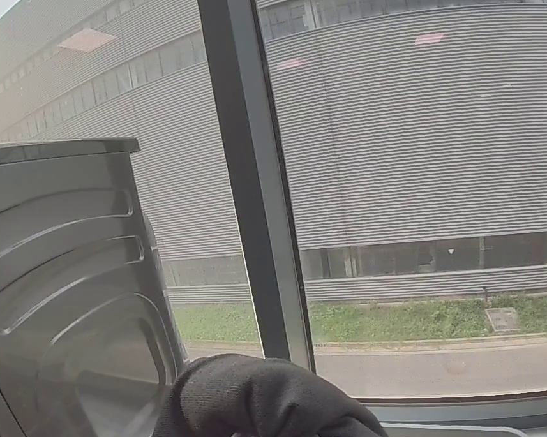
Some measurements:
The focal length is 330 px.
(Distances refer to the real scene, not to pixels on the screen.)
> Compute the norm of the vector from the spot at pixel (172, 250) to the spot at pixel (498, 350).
91.4cm
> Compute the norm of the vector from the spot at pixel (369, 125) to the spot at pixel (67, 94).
89.9cm
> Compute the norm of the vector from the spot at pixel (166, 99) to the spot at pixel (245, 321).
62.7cm
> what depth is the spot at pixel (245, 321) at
88.1cm
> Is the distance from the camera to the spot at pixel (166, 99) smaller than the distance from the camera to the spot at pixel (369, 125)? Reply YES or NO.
NO
